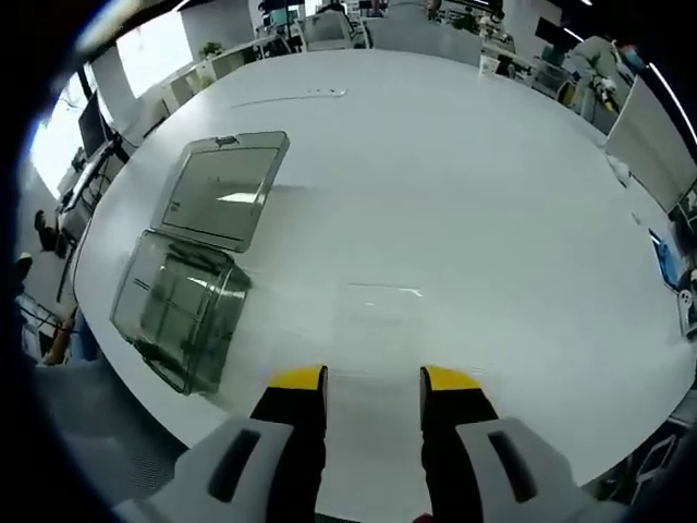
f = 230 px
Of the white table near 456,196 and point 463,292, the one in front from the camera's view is point 463,292.
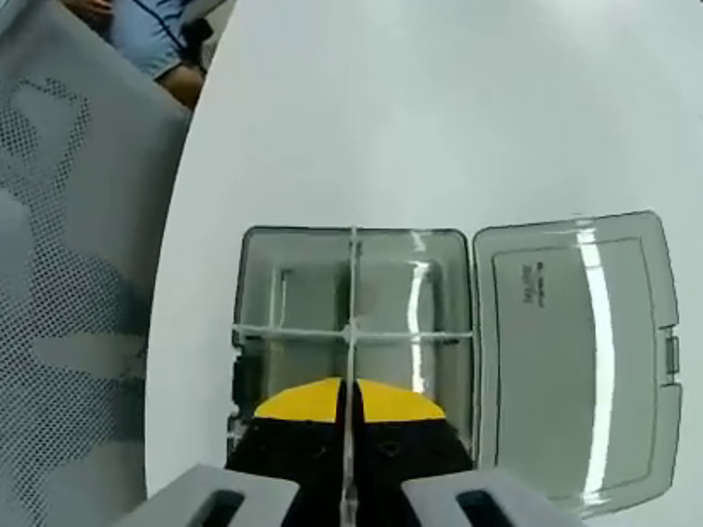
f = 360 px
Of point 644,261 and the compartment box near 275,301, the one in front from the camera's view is point 644,261.
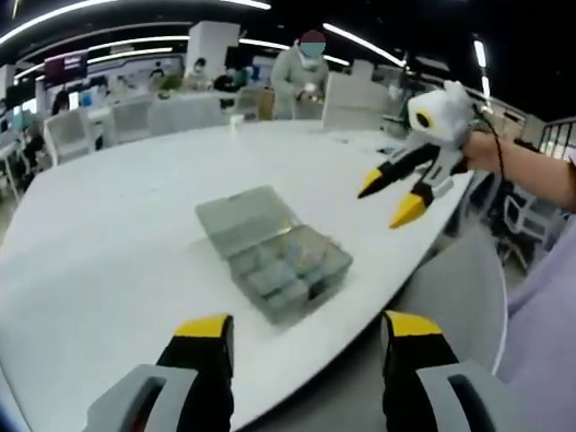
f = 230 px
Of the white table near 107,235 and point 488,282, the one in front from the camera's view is point 488,282.
